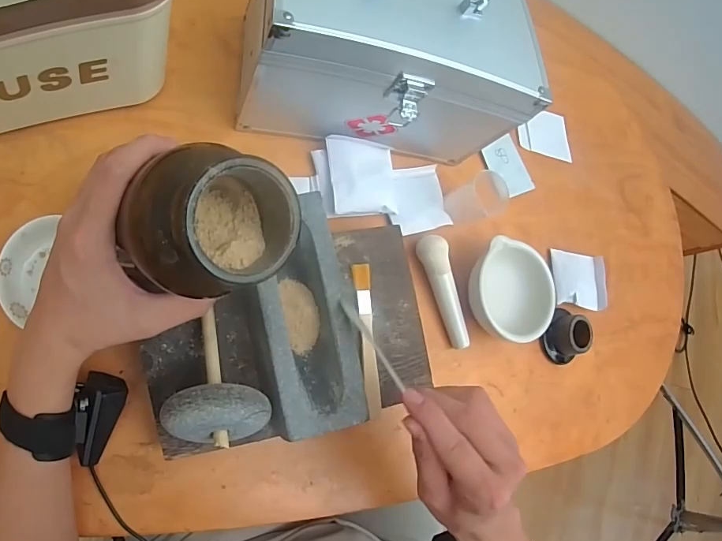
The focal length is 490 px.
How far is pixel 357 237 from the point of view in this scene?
1.322 feet

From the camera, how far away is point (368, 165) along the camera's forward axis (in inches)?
17.38

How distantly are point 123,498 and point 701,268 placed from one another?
94.51 inches

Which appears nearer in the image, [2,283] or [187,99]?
[2,283]

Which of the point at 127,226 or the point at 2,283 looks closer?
the point at 127,226

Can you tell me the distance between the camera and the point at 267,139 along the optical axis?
426mm

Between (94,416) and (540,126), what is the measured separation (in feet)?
1.910

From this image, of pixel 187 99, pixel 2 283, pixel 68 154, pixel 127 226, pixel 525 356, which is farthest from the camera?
pixel 525 356

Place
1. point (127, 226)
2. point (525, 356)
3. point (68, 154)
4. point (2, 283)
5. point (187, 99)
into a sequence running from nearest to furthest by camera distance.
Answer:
point (127, 226), point (2, 283), point (68, 154), point (187, 99), point (525, 356)

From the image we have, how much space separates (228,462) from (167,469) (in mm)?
51

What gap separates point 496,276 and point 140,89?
1.184 ft

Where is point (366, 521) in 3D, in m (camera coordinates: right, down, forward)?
(0.015, 0.287, 0.508)

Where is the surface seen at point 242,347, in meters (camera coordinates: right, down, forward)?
(-0.088, 0.057, 0.349)

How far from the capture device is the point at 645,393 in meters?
0.573

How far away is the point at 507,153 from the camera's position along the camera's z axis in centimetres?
53.7

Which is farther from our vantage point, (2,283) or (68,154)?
(68,154)

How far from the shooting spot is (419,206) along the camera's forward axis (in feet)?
1.522

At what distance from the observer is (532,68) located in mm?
368

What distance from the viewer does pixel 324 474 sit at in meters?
0.398

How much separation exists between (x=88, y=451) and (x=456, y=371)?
0.339m

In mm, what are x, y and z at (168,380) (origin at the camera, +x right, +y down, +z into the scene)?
(-137, 78, 321)

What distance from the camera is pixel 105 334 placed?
253 mm

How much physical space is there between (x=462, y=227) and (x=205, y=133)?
0.270 m
